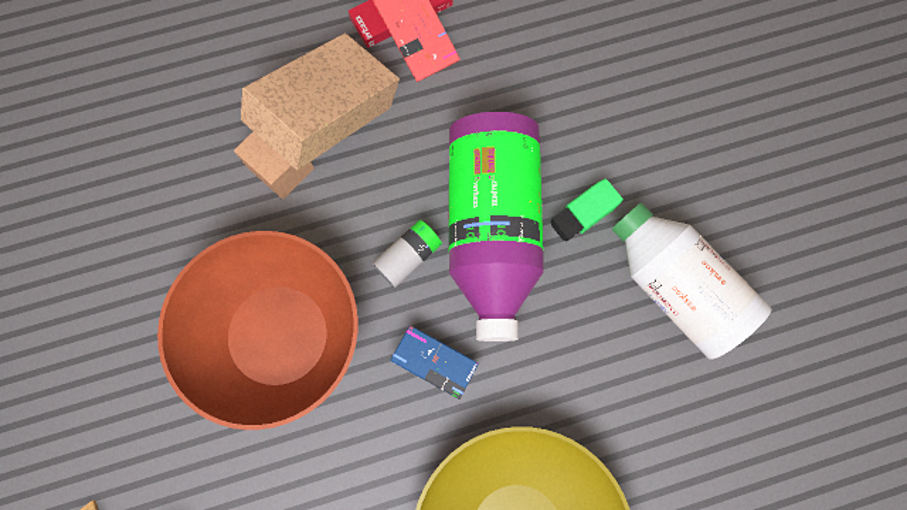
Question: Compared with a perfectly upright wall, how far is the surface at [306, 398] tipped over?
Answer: 25°.

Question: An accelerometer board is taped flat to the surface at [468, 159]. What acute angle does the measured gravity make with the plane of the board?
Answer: 52°.

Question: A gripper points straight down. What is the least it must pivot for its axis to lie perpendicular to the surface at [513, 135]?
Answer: 20°.

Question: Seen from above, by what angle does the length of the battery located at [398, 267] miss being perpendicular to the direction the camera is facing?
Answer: 44°.

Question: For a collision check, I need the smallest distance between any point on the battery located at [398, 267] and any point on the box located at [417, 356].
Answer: 3.2cm.

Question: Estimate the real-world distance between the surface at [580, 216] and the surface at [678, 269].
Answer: 8.5cm.

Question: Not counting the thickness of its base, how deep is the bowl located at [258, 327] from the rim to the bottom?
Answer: 5.4cm.

